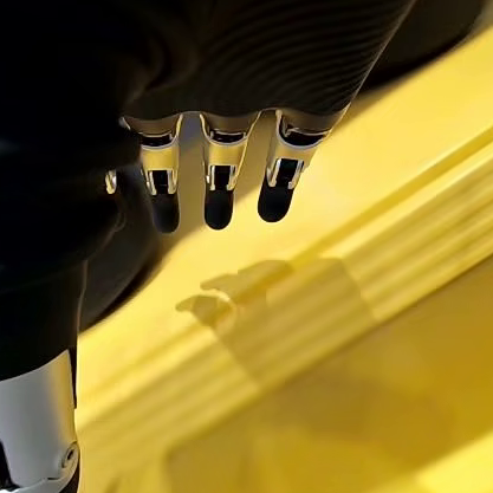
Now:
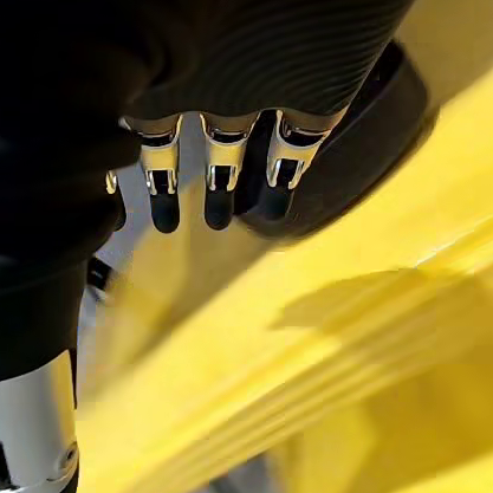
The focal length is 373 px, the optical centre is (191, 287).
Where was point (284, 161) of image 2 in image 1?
on the gripper
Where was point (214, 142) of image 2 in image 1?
on the gripper
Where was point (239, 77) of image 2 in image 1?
on the gripper
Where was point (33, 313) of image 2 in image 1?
on the gripper
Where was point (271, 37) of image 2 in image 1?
on the gripper
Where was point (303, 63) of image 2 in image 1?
on the gripper
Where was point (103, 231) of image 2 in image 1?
on the gripper
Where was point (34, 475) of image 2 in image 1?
on the gripper
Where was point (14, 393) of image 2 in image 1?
on the gripper
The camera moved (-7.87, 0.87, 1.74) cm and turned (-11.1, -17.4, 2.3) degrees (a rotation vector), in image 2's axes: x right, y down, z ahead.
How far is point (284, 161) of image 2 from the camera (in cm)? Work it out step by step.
In image 1: it moves with the camera, so can't triangulate
Depth ≈ 15.0 cm
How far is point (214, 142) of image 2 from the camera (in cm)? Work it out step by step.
In image 1: it moves with the camera, so can't triangulate
Depth ≈ 15.5 cm
